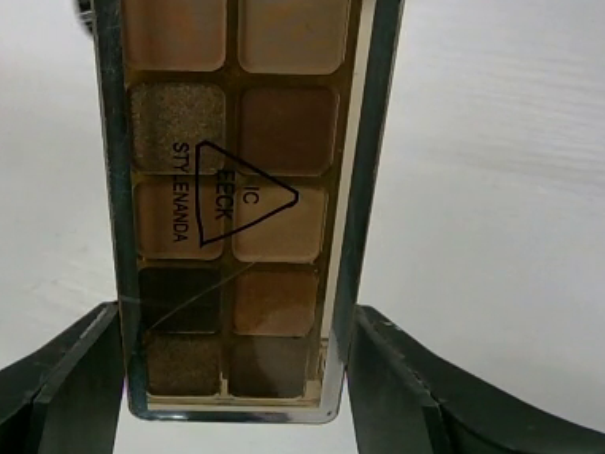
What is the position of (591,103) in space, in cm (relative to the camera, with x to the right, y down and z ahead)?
(11.3, -4.9, 25.9)

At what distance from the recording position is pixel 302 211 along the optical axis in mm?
122

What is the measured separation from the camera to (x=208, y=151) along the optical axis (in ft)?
0.372

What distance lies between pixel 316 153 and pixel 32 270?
0.821 ft

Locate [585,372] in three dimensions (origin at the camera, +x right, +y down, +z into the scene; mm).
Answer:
(118, 61, 276)

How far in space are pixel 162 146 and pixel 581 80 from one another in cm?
20.3

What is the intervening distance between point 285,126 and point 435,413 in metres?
0.055

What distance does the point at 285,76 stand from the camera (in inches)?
4.22

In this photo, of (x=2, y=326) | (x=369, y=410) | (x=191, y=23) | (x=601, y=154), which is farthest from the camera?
(x=2, y=326)

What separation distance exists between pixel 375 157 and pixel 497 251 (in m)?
0.173

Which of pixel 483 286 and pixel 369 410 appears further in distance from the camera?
pixel 483 286

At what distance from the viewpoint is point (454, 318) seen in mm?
282

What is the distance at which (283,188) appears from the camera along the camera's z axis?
4.68 inches

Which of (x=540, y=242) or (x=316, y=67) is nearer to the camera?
(x=316, y=67)

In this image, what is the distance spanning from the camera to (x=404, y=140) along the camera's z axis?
0.898ft

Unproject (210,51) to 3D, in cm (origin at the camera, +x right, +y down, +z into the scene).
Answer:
(-1.6, -2.9, 10.4)

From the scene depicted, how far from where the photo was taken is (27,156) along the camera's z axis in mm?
307

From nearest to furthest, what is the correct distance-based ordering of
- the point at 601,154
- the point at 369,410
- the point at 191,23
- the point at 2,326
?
the point at 191,23 < the point at 369,410 < the point at 601,154 < the point at 2,326

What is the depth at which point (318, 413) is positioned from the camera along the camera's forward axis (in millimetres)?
152

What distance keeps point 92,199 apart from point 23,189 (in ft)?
0.133

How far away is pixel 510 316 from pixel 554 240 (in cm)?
3.7

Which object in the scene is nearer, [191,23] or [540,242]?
[191,23]

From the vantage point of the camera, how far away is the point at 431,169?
0.897ft
